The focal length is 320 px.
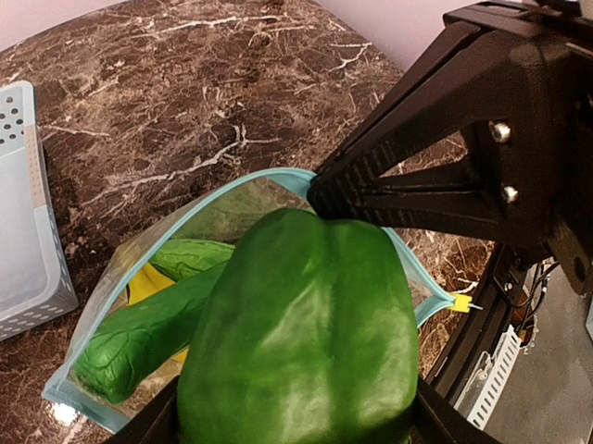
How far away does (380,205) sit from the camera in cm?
10.0

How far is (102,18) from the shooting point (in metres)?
0.369

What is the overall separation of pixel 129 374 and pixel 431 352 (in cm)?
31.8

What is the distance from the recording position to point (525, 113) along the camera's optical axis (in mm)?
56

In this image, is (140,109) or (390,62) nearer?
(140,109)

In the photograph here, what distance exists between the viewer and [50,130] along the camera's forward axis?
10.85 inches

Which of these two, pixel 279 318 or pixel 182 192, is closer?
pixel 279 318

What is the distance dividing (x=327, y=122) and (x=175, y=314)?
349 mm

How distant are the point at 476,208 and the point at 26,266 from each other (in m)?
0.324

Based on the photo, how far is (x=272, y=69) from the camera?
16.42 inches

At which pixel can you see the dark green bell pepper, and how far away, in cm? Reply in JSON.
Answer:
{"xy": [296, 324], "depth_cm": 7.2}

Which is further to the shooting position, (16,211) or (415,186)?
(16,211)

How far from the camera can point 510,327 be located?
36.2 cm

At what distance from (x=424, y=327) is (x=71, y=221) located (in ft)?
1.248

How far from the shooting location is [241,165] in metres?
0.333

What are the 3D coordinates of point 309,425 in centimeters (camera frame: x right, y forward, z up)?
(0.5, 6.2, -4.6)

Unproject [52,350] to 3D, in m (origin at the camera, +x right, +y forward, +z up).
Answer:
(-0.198, 0.200, -0.106)

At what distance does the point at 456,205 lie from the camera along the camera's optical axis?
0.093 m
